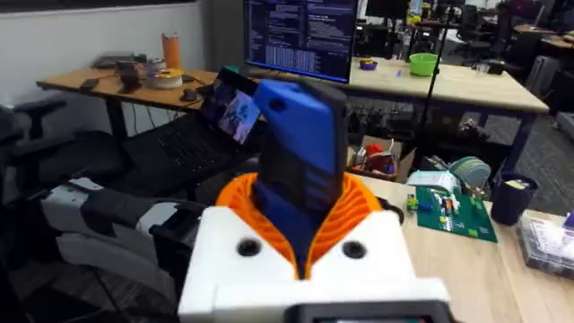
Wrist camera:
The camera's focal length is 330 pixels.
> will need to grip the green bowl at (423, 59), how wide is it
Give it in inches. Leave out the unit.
7.3
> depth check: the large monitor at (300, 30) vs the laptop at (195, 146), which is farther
large monitor
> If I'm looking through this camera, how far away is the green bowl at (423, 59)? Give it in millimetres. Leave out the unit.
2719
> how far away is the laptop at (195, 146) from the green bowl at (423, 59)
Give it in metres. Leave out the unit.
2.342
